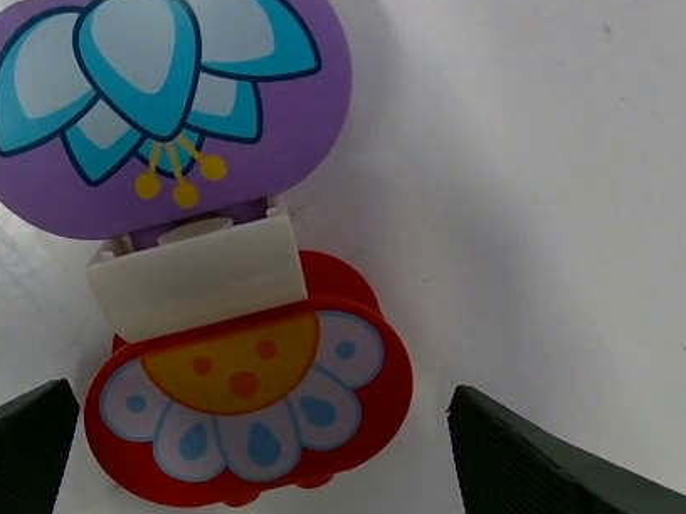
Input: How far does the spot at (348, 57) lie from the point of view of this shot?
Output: 0.109 m
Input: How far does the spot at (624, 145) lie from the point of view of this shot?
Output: 0.154 m
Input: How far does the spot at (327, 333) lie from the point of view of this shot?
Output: 0.120 m
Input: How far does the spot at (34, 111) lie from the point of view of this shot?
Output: 0.101 m
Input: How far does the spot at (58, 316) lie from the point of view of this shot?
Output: 0.144 m
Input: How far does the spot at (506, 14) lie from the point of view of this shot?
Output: 0.142 m
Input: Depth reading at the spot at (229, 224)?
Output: 0.103 m
